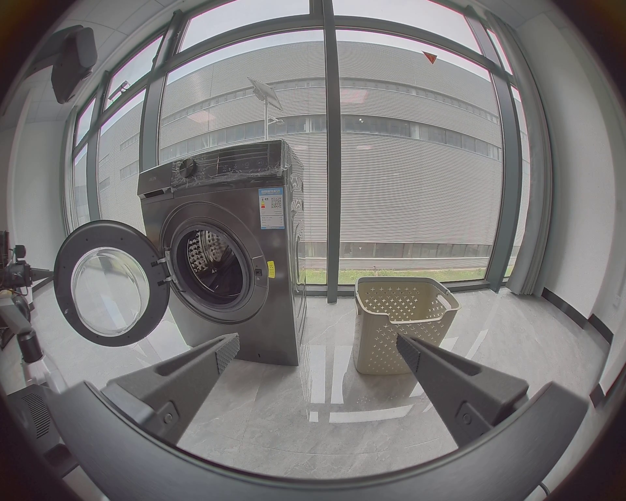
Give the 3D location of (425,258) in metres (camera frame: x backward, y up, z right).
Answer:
(-1.105, -0.065, 0.822)

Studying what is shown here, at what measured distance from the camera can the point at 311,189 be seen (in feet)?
3.403

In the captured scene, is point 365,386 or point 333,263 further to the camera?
point 333,263

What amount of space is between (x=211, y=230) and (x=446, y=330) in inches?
34.38

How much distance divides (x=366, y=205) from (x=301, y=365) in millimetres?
940

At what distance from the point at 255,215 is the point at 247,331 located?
0.439m

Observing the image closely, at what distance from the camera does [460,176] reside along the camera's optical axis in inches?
35.30

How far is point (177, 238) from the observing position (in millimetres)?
489

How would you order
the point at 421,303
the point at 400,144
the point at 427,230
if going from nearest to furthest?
the point at 421,303 → the point at 400,144 → the point at 427,230

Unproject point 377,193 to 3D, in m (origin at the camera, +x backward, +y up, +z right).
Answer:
(-0.980, 0.348, 0.396)

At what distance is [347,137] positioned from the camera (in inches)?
34.48

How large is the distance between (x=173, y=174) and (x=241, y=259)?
35.9cm

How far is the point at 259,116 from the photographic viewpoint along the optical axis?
0.906 meters

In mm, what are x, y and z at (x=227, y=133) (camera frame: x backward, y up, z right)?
(-946, 797, -592)

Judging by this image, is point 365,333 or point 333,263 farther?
point 333,263

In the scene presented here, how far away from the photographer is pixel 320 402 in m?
0.491

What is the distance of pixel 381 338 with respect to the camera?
0.513 meters

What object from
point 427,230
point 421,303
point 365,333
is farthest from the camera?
point 427,230

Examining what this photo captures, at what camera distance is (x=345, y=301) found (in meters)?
1.116

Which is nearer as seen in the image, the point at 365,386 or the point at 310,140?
the point at 365,386

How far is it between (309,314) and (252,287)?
580 mm

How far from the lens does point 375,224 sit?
1041 millimetres

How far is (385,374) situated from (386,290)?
14.38 inches
